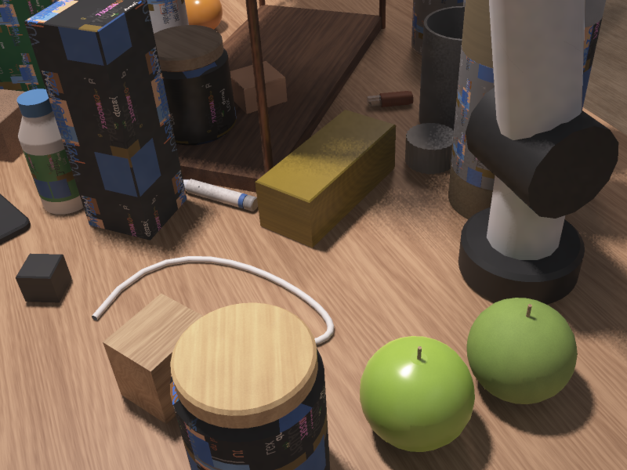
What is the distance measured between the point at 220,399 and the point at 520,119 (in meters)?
0.276

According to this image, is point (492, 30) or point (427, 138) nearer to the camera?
point (492, 30)

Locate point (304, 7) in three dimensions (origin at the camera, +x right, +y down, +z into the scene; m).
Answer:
(-0.013, -0.339, 1.067)

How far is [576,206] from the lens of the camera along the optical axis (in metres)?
0.525

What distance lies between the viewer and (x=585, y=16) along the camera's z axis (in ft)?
2.021

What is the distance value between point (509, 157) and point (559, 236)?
0.099 metres

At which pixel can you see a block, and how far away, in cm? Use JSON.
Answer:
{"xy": [248, 87], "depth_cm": 78.1}

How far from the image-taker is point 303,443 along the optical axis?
39.9 cm

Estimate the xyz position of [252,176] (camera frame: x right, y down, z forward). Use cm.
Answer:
(-6.0, -5.7, 70.5)

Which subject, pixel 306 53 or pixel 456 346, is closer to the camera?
pixel 456 346

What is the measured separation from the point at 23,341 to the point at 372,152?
347 millimetres

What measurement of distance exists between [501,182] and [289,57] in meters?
0.441

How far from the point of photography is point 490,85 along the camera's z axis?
0.573 metres

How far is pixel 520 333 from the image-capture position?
0.468 meters

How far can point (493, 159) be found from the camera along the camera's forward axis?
526mm

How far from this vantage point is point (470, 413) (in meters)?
0.457

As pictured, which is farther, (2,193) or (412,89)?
(412,89)

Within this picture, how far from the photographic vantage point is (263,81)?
0.626 metres
